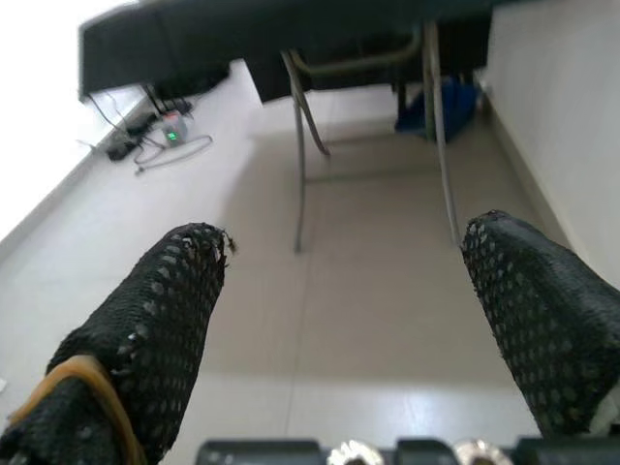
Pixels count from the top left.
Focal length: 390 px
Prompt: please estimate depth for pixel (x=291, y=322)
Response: 94.0 centimetres.

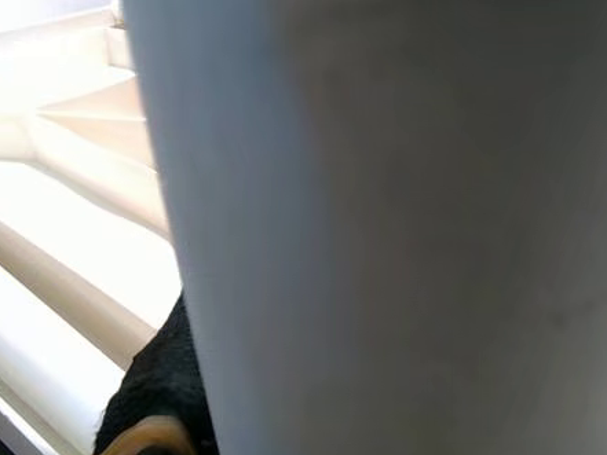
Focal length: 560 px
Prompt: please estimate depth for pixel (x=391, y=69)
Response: 4.4 centimetres.

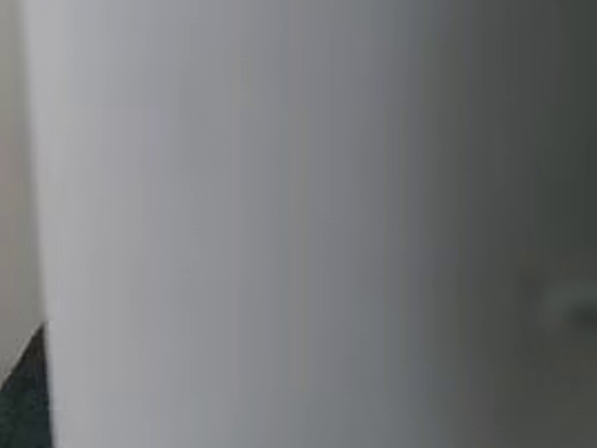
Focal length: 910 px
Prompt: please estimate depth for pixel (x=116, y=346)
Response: 10.6 centimetres.

